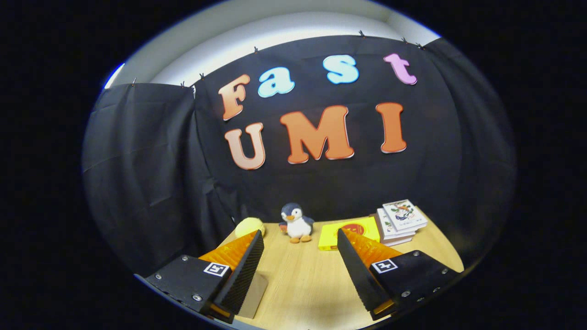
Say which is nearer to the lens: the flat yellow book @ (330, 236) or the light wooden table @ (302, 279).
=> the light wooden table
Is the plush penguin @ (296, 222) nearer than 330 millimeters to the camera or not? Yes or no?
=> no
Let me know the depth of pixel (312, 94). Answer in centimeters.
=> 69.3 centimeters
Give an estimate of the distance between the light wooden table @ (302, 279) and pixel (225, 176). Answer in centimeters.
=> 94.5 centimeters
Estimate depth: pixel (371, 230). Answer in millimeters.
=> 530 millimeters
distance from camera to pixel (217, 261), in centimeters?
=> 8.2 centimeters
